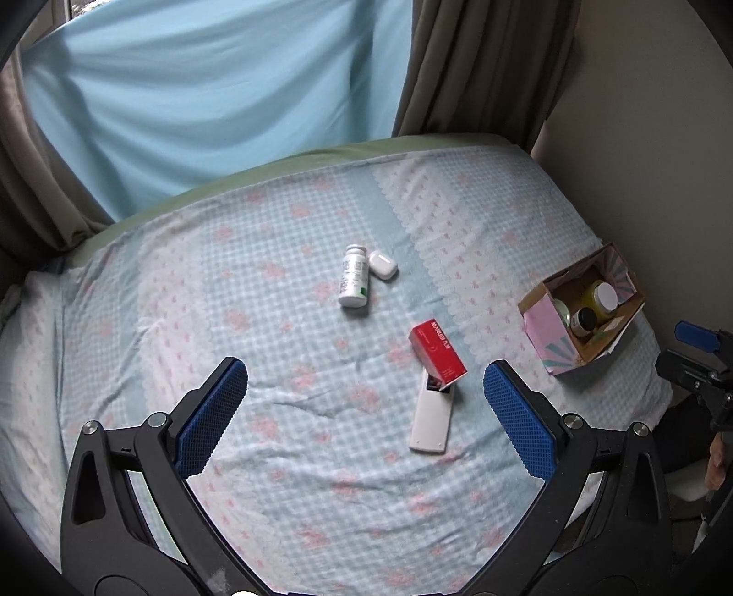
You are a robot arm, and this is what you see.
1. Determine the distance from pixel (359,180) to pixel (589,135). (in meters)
0.830 m
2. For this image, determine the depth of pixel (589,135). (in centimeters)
65.0 cm
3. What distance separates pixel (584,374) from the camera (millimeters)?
437 mm
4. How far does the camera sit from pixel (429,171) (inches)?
27.0 in
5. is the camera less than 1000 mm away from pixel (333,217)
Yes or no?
yes
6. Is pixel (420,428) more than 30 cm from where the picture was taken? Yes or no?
yes
